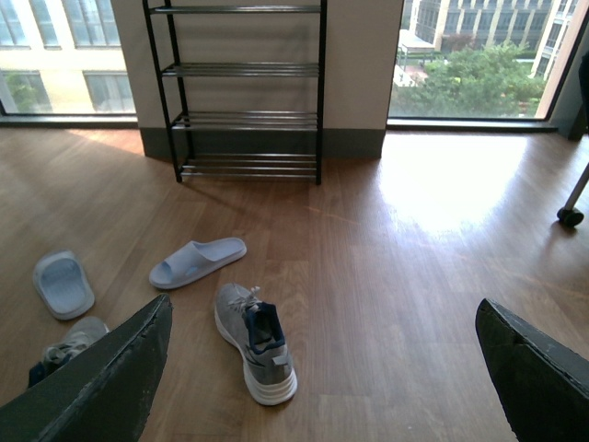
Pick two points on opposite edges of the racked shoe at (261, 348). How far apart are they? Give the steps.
Actual size ≈ 24.0 cm
Opposite edges: (229, 284), (287, 399)
Size in the image = √((287 - 229)² + (399 - 284)²) = 129 px
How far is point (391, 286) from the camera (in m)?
0.84
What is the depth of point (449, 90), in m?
1.81
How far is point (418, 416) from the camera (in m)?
0.59
